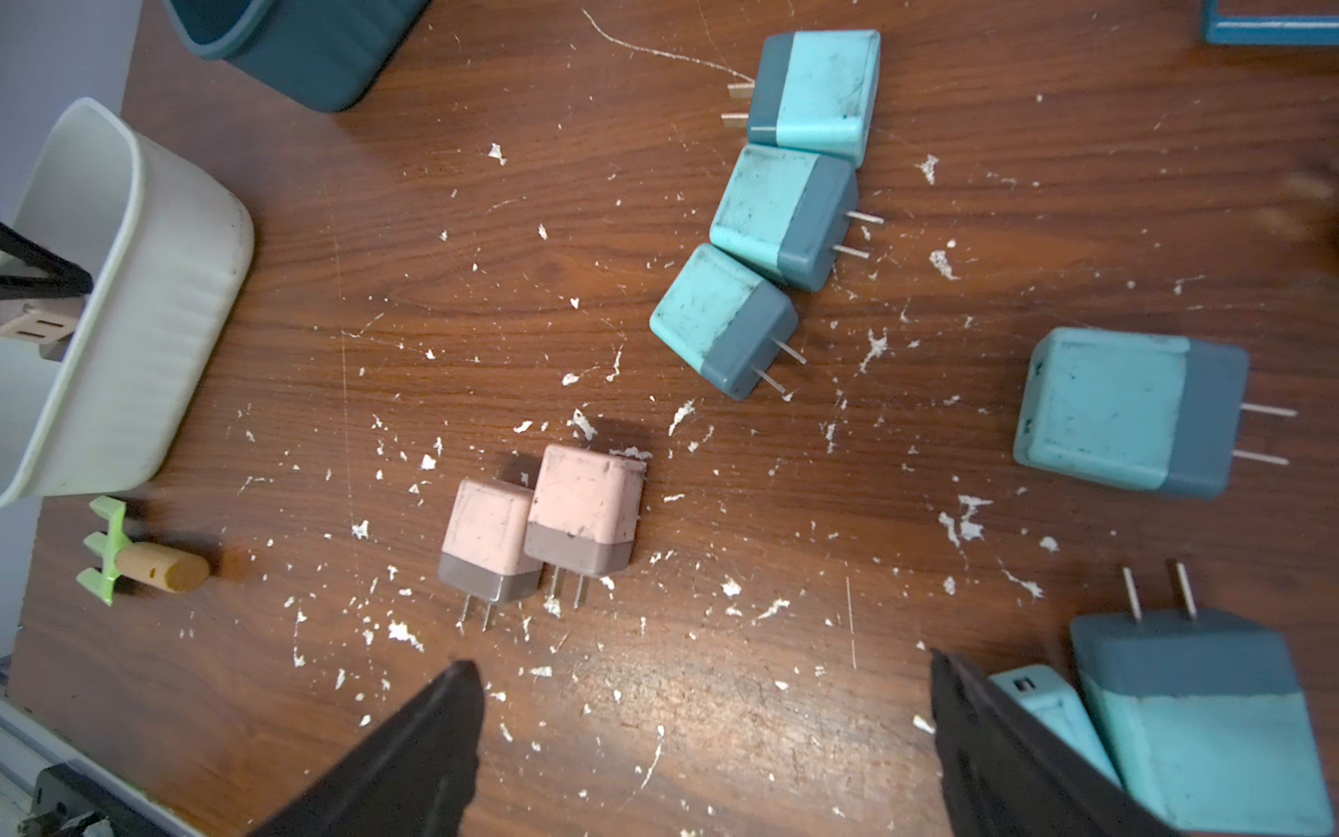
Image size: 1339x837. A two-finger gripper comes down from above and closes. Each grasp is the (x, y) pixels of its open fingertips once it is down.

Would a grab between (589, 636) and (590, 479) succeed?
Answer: No

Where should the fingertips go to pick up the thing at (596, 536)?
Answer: [[524, 461], [558, 585]]

